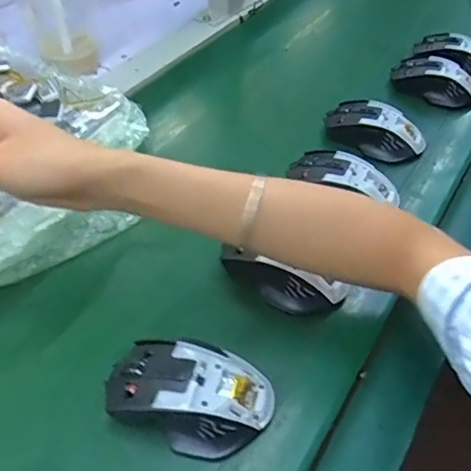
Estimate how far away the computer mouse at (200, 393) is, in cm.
38.6
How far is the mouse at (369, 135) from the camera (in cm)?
62.2
